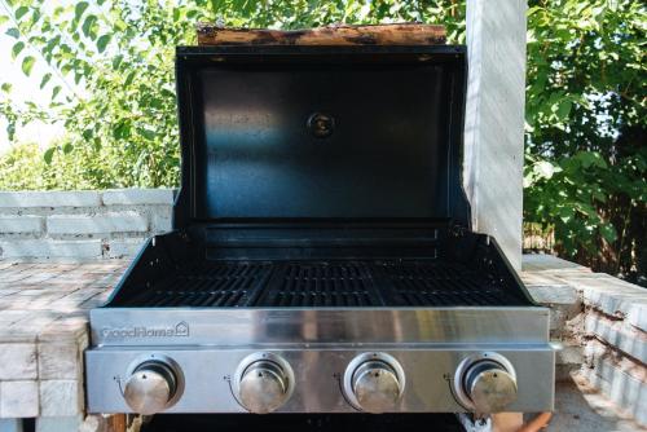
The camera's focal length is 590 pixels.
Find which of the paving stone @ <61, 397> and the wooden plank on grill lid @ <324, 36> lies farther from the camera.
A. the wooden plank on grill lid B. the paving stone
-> A
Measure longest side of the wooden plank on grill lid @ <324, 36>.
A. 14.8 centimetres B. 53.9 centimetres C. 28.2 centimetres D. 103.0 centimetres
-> B
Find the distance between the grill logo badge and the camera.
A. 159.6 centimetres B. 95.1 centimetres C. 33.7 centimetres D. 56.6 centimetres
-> B
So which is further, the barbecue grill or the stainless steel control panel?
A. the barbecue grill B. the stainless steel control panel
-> A
